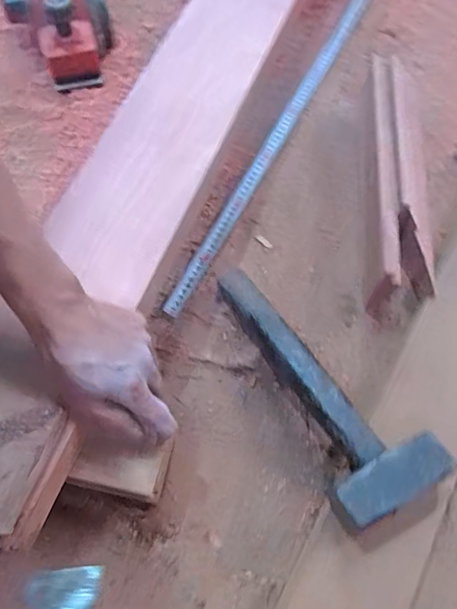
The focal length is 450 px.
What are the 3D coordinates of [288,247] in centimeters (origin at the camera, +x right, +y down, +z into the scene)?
(7.9, -6.8, 63.5)

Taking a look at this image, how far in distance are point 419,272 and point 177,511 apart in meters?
0.399

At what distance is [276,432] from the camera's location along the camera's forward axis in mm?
499

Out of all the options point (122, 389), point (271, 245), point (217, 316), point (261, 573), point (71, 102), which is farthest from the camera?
point (71, 102)

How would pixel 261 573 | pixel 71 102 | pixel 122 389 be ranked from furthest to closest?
pixel 71 102
pixel 261 573
pixel 122 389

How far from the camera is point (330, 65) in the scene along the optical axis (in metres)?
0.834

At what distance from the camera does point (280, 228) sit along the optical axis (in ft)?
2.132

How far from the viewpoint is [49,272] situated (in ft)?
1.171

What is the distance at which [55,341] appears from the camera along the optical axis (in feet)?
1.167

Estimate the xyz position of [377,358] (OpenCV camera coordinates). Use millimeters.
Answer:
(183, 73, 556)

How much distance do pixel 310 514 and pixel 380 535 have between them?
7.6cm

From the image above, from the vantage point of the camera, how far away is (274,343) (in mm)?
503

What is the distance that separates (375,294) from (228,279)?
0.191 m

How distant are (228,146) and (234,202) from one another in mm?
98

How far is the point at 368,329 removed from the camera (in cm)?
57.6

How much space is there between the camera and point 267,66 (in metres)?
0.795

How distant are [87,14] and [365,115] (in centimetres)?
43.8

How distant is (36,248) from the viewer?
13.79 inches

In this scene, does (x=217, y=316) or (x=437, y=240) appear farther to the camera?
(x=437, y=240)

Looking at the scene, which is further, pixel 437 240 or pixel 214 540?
pixel 437 240

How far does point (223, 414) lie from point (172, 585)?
194mm

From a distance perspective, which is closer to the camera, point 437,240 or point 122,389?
point 122,389

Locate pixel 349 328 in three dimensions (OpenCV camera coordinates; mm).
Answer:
(151, 37, 575)
